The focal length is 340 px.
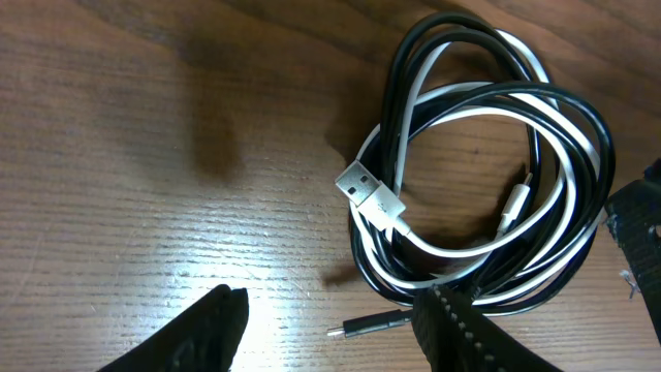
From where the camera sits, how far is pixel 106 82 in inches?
4.34

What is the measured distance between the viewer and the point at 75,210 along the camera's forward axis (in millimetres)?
118

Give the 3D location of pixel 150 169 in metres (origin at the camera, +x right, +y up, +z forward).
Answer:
(-0.066, 0.006, 0.121)

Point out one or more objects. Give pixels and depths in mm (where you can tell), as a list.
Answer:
- USB plug [358, 183]: 120 mm
- cables [465, 281]

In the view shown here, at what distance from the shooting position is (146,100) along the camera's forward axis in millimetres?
115

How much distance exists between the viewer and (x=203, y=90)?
0.390ft

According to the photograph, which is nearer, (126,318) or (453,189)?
(126,318)

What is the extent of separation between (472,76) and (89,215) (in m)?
0.16

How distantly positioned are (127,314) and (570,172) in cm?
18.9

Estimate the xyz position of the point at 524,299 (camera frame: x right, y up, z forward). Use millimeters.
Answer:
(89, -53, 156)

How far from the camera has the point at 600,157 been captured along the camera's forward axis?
0.13 m

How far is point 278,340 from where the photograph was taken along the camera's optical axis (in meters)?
0.15

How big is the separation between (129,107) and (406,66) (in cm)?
9.7

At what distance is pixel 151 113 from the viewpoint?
0.381 feet

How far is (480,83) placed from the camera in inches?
4.90

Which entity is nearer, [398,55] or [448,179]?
[398,55]

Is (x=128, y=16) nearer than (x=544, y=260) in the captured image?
Yes

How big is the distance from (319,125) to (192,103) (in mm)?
47
